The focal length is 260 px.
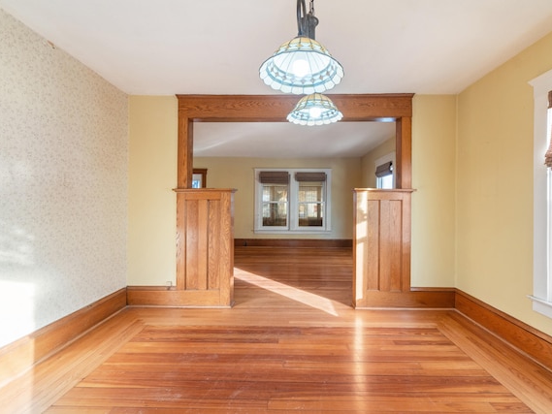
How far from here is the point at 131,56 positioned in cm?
210

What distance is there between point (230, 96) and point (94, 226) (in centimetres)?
179

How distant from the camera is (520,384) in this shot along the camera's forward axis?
4.91 ft

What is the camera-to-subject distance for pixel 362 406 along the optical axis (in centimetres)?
137

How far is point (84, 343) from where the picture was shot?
6.85ft

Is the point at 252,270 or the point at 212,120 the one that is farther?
the point at 252,270

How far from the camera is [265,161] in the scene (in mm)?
6585

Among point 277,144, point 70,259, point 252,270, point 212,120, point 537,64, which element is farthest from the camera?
point 277,144

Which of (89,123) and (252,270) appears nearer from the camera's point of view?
(89,123)

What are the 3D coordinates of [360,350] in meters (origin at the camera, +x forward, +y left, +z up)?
(1.89, -0.63, -1.06)

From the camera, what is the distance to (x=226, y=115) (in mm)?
2779

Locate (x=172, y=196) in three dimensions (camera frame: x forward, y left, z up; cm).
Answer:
(282, 109, 11)

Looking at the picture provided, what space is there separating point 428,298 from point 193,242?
99.4 inches

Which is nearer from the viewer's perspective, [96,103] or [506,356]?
[506,356]

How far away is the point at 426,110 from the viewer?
2.63m

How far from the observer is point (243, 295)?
313 centimetres

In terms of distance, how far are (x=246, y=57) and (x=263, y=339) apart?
2237 millimetres

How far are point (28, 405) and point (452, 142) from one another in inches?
149

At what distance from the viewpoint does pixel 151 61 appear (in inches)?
85.0

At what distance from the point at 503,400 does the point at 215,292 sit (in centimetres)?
235

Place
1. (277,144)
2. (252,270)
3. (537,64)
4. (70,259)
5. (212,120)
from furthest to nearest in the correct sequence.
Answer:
(277,144) > (252,270) > (212,120) > (70,259) > (537,64)

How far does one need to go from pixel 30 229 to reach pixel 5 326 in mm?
603

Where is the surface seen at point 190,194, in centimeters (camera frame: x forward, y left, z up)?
(279, 89, 13)
